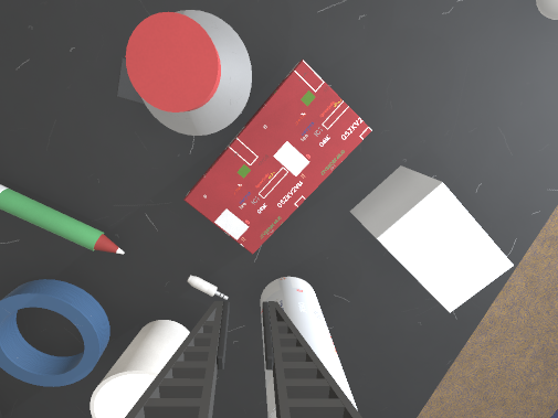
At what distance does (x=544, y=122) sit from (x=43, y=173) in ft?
1.353

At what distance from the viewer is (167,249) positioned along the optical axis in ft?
0.932

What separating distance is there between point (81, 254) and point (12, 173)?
0.282 feet

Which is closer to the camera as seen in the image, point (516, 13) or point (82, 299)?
point (516, 13)

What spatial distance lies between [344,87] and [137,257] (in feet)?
0.748

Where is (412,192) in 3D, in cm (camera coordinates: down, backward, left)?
(-1.2, -23.9, -9.5)

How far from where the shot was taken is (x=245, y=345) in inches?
12.75

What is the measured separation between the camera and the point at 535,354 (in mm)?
1518

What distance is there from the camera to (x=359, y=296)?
0.318 metres

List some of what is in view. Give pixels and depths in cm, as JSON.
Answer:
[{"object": "cup", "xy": [135, 361], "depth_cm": 24.1}, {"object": "marker", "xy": [48, 218], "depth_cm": 24.8}, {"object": "block", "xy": [432, 236], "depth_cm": 23.5}, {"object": "plug", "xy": [204, 287], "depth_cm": 28.9}, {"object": "bottle", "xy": [189, 71], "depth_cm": 10.5}, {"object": "box", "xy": [277, 158], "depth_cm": 24.0}]

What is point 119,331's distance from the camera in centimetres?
30.5

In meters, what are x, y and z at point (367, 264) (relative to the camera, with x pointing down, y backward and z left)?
(0.052, -0.307, -0.081)

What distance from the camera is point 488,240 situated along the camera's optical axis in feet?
0.787

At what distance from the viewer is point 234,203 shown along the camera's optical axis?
0.810 ft

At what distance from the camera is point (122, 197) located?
26.6cm

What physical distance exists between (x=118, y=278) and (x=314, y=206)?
0.628 feet
